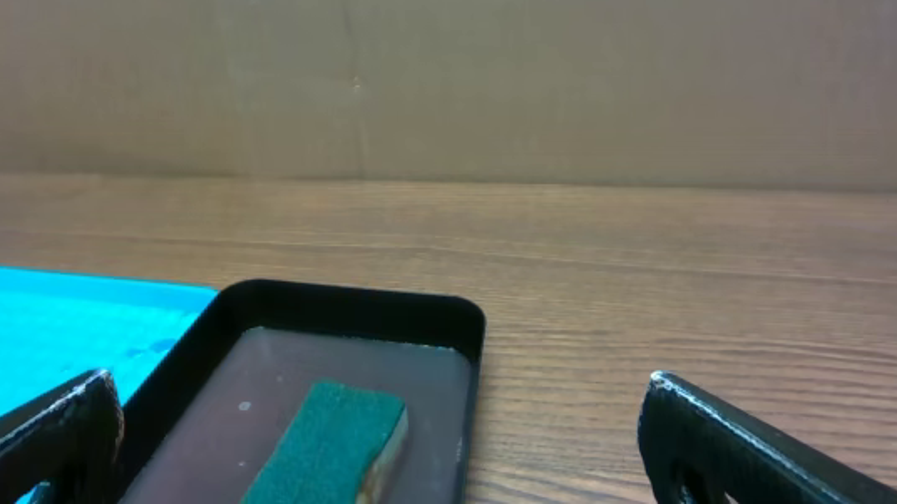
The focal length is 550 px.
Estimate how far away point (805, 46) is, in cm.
49.1
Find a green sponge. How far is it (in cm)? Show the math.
Location: (327, 468)
Endpoints: (283, 435), (385, 477)
Size in the image = √((385 - 283)² + (477 - 435)²) = 110 px
True size ≈ 5.5 cm
Depth = focal length · true size / size in the image = 550 · 5.5 / 110 = 27.5 cm
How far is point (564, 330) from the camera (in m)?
0.383
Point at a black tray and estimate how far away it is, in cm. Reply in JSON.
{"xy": [283, 335], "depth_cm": 39.6}
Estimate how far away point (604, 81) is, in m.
0.546
